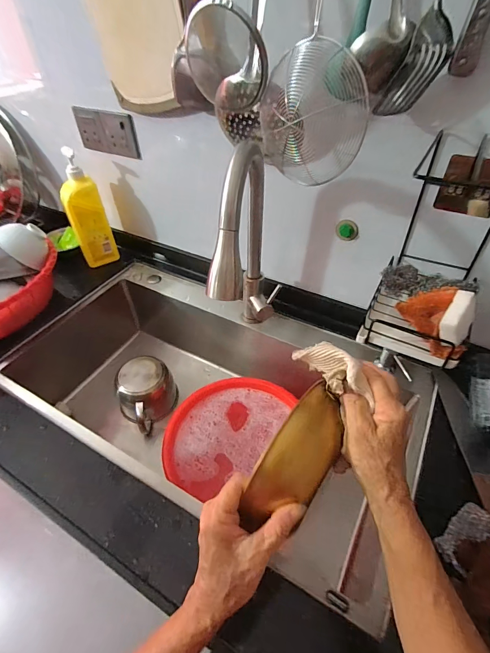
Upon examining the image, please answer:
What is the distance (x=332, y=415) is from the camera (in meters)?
0.346

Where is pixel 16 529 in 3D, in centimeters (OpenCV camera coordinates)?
(-96.3, 85.6, 144.3)

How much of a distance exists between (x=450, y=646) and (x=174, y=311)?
35.53 inches

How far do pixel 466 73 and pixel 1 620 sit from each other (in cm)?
221.1

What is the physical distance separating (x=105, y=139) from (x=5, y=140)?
1.152 ft

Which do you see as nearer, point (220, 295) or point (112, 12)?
point (220, 295)

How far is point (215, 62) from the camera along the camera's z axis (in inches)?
21.48

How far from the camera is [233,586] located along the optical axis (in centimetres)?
27.5

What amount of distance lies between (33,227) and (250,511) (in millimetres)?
750

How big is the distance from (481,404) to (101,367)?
0.855 metres

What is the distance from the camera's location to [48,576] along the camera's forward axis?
146.5 centimetres

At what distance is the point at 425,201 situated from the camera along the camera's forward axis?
0.529 m

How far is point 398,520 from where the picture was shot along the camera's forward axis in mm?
288

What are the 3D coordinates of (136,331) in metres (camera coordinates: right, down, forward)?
(-0.311, 0.014, 0.978)

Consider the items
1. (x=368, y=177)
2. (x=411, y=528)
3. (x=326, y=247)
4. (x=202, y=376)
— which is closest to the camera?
(x=411, y=528)

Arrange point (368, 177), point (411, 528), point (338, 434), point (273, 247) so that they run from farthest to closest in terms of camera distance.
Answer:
point (273, 247), point (368, 177), point (338, 434), point (411, 528)

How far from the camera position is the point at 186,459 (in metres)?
0.676

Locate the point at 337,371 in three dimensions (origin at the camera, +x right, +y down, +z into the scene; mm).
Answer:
(94, 45, 347)

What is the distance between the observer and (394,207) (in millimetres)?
560

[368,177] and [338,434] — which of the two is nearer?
[338,434]

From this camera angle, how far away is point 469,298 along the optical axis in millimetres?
433

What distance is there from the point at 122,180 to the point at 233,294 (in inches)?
22.22

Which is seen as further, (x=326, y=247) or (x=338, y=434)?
(x=326, y=247)
